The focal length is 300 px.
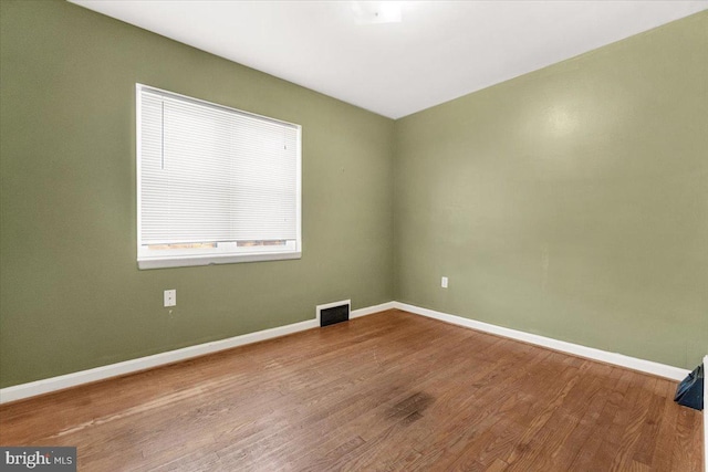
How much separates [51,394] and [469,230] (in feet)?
12.1

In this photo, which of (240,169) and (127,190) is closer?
(127,190)

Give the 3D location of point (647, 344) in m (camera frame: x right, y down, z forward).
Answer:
(2.21, 0.81, 2.23)

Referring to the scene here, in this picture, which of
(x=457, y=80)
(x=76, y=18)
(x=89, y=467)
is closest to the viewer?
(x=89, y=467)

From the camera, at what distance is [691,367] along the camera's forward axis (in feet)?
6.79

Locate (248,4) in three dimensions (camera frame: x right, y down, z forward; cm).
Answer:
(-70, -153, 197)

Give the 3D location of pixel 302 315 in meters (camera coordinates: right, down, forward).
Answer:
(-0.55, 0.85, 3.16)

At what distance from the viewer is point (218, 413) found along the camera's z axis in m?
1.71

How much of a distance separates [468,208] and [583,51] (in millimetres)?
1619

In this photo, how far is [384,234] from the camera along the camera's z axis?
13.1 ft

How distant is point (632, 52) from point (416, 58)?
1.63 metres

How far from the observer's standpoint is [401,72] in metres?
2.83

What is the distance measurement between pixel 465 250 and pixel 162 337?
3012mm

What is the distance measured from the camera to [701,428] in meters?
1.58

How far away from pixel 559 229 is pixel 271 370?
2713 mm

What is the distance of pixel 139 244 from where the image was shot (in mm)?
2242

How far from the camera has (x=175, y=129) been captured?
2.38 m

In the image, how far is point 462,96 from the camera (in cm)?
333

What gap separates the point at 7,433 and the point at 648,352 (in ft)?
13.3

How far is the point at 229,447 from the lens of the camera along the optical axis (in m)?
1.45

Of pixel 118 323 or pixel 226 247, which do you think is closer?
pixel 118 323

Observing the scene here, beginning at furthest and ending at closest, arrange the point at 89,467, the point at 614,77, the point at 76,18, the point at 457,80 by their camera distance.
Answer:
the point at 457,80, the point at 614,77, the point at 76,18, the point at 89,467

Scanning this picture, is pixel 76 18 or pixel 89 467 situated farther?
pixel 76 18
